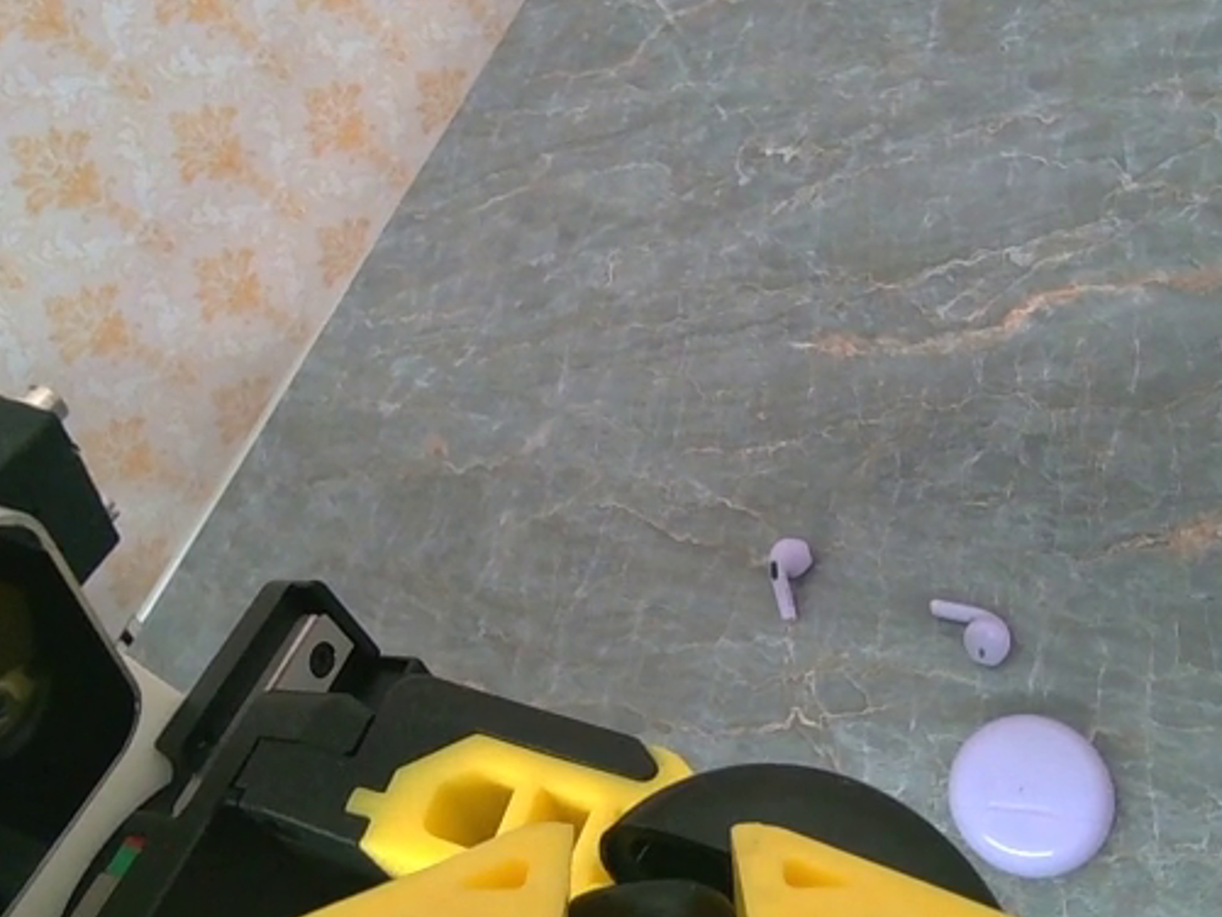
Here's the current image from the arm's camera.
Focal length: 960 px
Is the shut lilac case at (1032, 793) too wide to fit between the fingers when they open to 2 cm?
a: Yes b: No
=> a
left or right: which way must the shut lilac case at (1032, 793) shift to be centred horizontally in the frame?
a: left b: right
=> a
